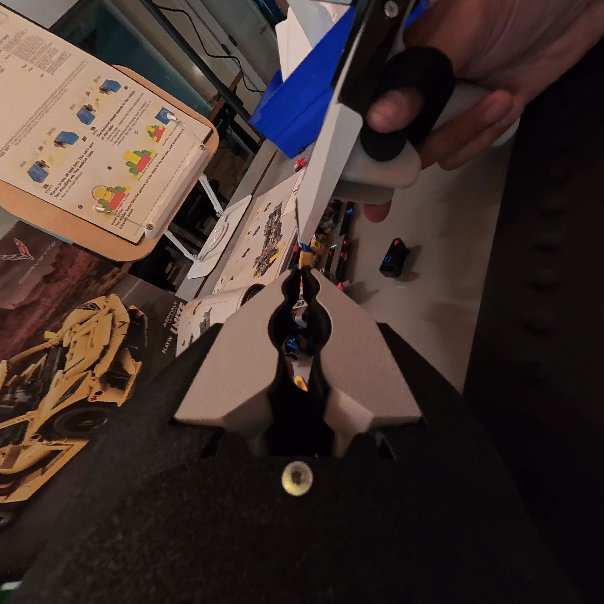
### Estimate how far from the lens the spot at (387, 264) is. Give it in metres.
0.194 m

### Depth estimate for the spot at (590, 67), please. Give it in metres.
0.146 m

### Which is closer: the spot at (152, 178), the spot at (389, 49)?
the spot at (389, 49)

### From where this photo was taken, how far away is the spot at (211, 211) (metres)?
2.621 m

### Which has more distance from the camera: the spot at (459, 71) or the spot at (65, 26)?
the spot at (65, 26)

